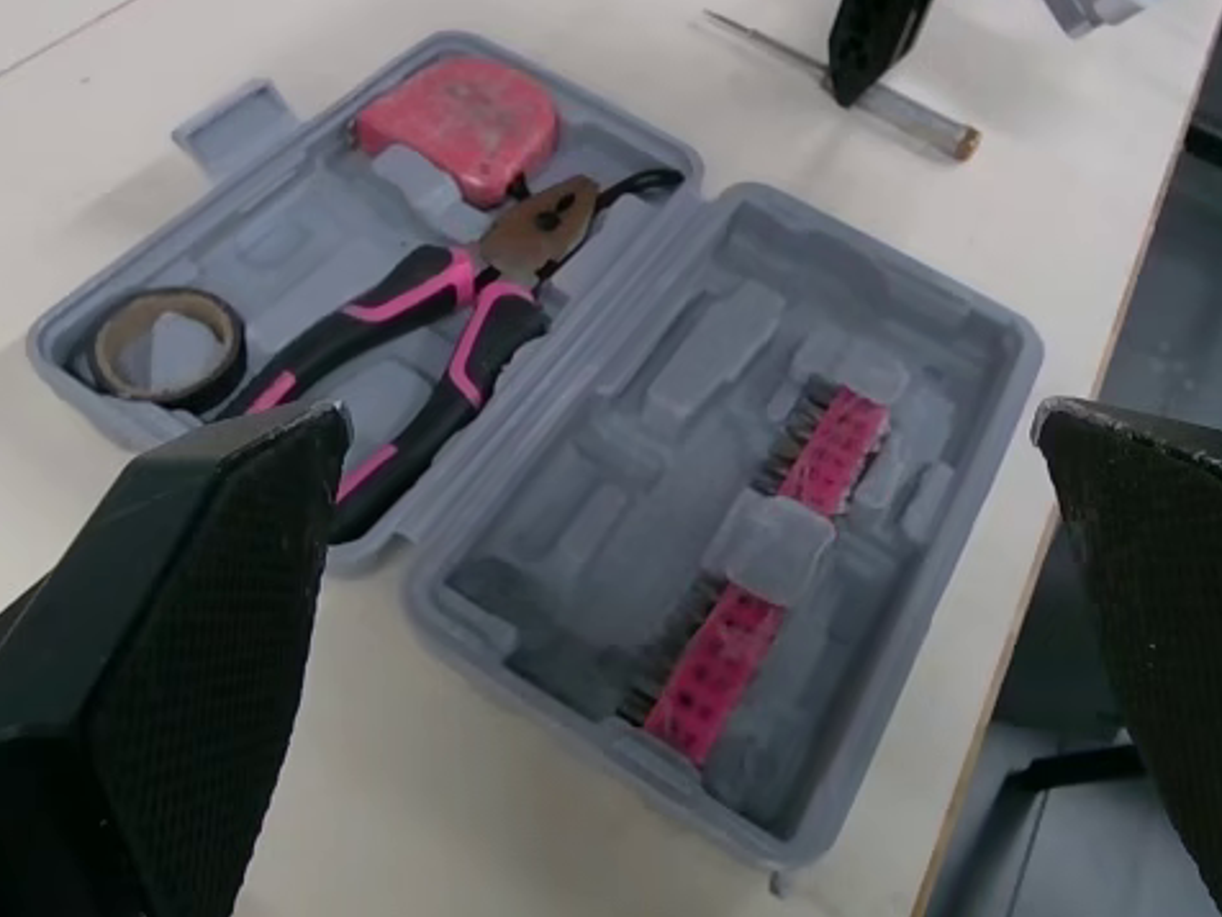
If a pan meant to centre the dark tape roll went the right way but far too far, which edge of the view would the dark tape roll drift toward, left or right? -> Right.
Turned upside down by a half turn, would the image show the dark tape roll in its left half? -> No.
